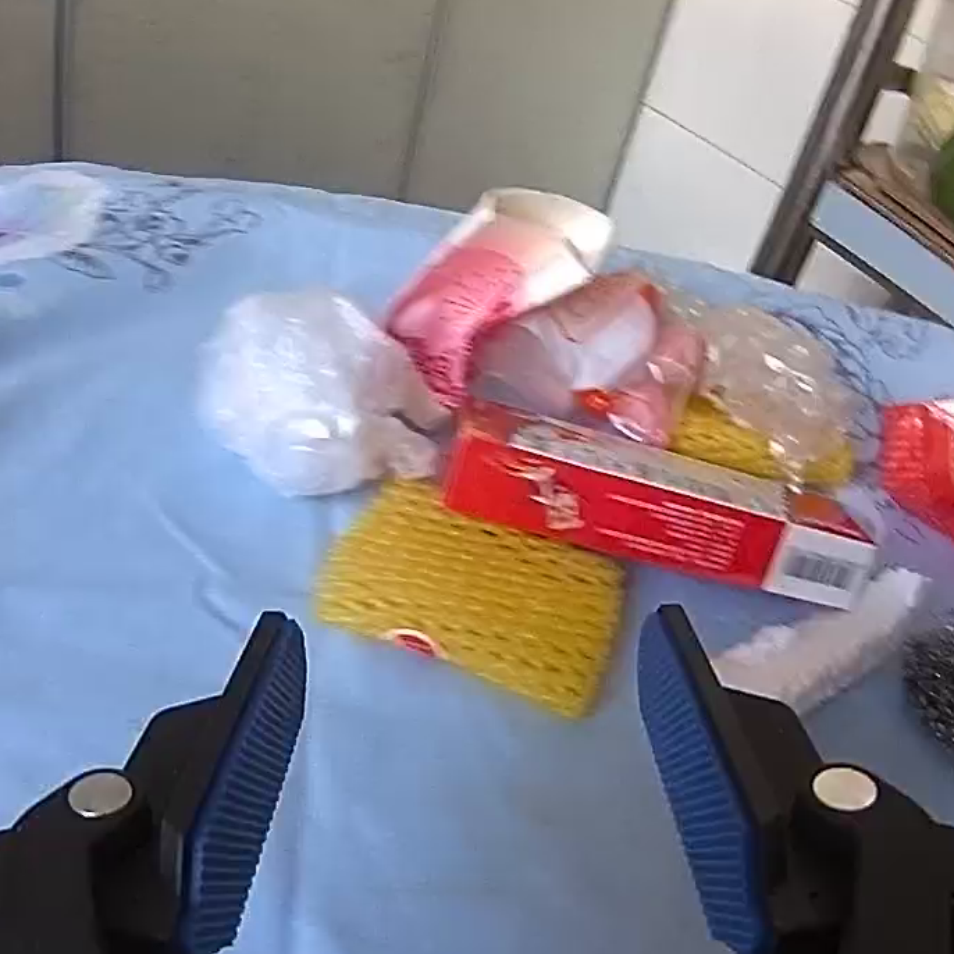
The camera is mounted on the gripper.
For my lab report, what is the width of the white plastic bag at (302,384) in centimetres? 7 cm
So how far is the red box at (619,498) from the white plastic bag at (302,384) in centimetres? 10 cm
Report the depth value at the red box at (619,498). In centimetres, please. 25 cm
